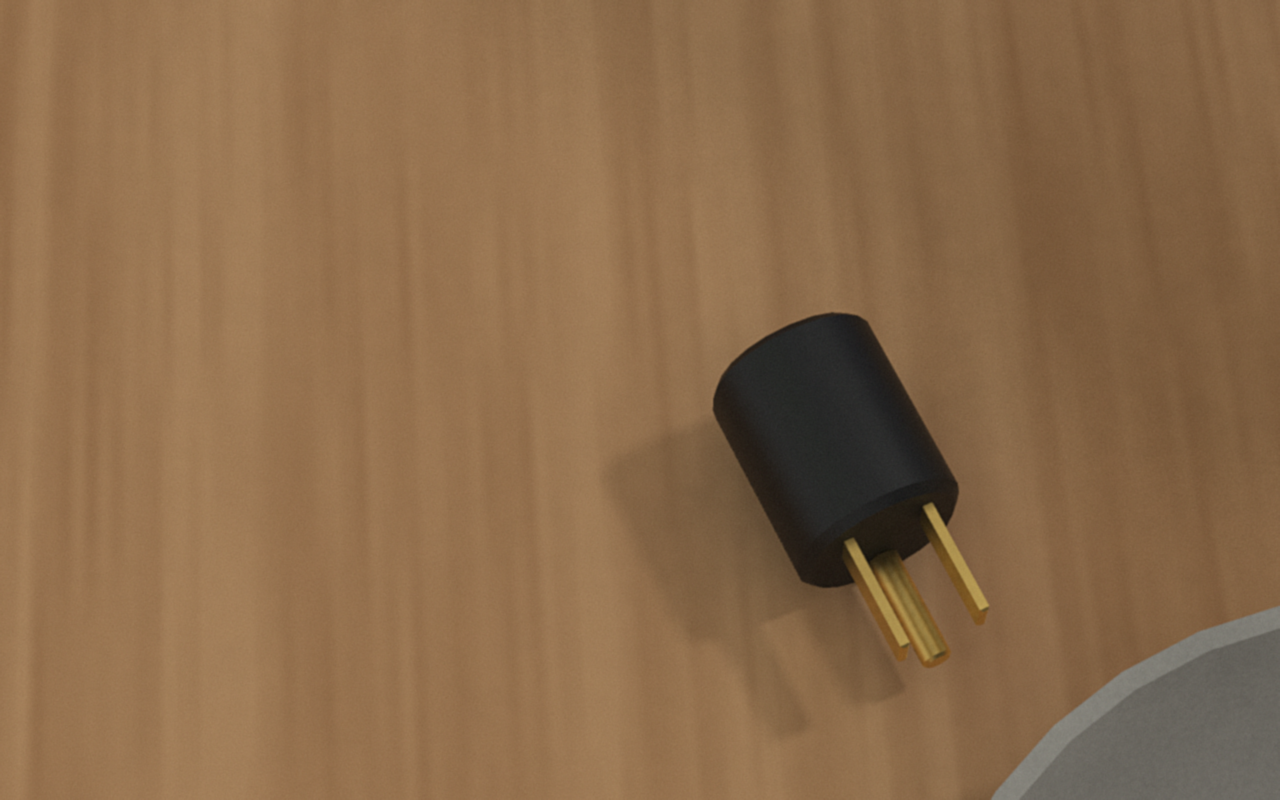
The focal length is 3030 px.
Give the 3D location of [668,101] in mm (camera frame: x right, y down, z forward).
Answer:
(5, -48, 492)

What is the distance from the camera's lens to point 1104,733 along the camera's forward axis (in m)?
0.409

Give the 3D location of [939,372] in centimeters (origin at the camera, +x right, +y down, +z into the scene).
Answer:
(4.7, -0.4, 47.2)

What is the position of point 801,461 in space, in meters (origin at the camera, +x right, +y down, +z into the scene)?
(0.023, 0.009, 0.436)

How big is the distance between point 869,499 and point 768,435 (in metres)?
0.019

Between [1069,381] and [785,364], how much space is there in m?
0.055

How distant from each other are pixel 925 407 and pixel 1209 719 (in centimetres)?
7.5

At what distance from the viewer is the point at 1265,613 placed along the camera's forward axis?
41.2cm

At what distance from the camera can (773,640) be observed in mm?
454

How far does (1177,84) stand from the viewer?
1.616ft

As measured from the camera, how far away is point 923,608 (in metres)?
0.444

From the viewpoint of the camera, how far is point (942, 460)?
44.1 centimetres

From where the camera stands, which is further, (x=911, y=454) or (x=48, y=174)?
(x=48, y=174)

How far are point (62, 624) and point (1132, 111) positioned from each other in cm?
18.8

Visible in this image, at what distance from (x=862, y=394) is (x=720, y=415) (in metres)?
0.024

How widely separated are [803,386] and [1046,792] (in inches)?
2.78

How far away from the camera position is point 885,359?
44.8cm

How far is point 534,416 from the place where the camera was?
0.470m

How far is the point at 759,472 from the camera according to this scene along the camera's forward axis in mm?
444

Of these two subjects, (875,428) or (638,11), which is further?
(638,11)

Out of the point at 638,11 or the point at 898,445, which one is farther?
the point at 638,11
